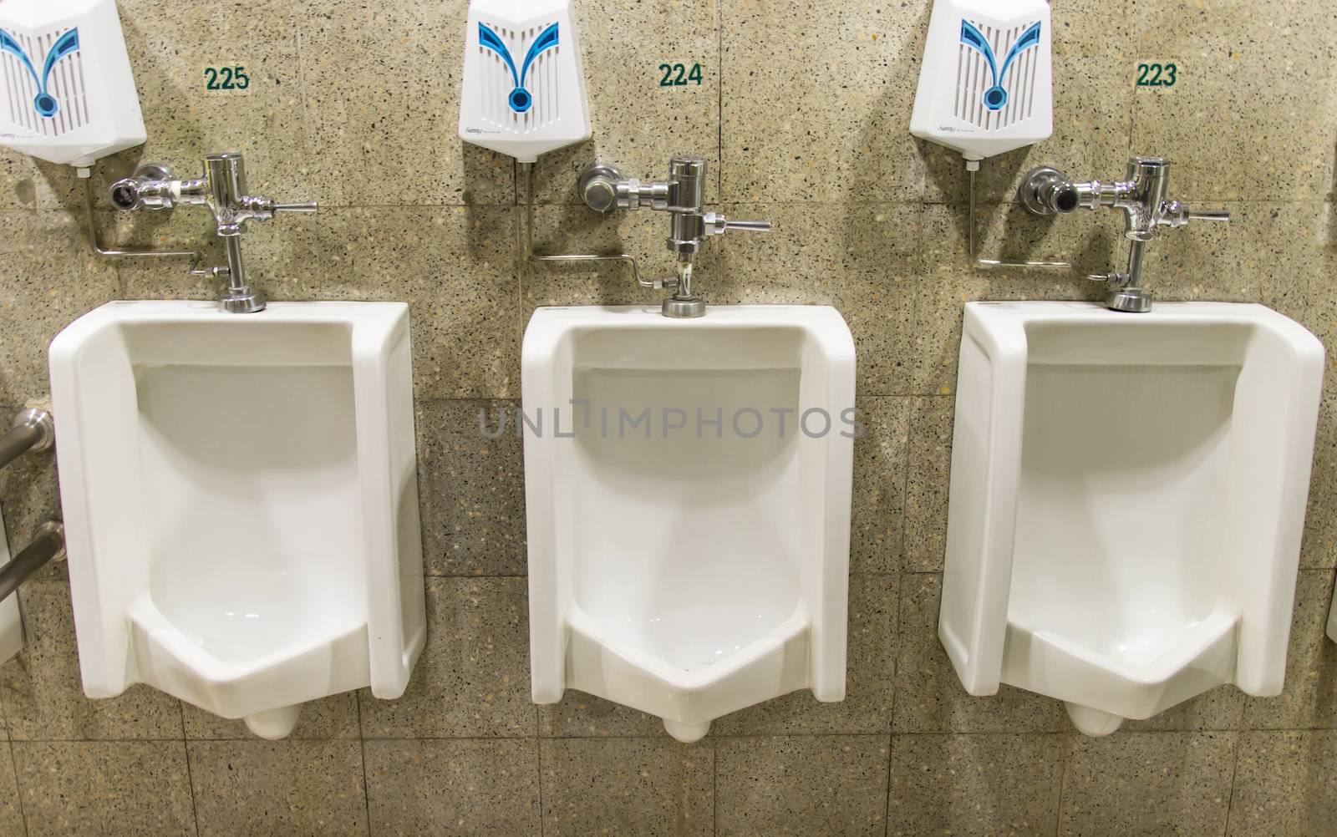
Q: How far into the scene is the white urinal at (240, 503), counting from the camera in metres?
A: approx. 1.61 m
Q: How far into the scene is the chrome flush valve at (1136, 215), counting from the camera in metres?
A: approx. 1.51 m
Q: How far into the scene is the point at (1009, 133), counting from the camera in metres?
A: approx. 1.46 m
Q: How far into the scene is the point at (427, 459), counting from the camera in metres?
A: approx. 1.62 m
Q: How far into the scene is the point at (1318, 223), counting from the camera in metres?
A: approx. 1.58 m
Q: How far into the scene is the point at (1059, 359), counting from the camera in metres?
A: approx. 1.55 m
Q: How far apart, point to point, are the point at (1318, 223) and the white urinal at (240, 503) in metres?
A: approx. 1.22 m
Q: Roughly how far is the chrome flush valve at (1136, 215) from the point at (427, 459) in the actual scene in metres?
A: approx. 0.81 m
